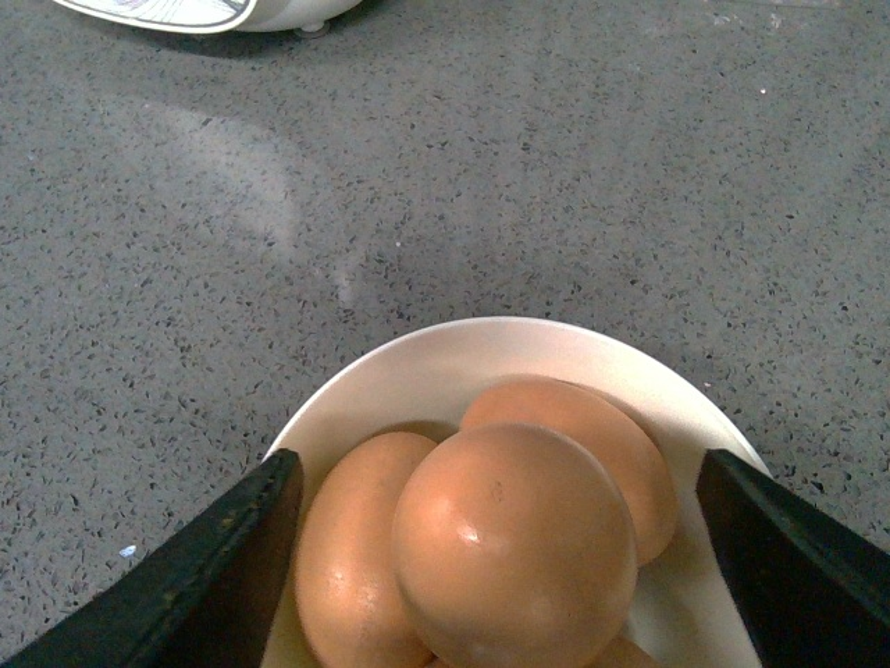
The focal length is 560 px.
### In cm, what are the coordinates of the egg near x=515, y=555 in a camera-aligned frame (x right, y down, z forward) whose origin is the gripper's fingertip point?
[0.2, 0.7, -2.4]

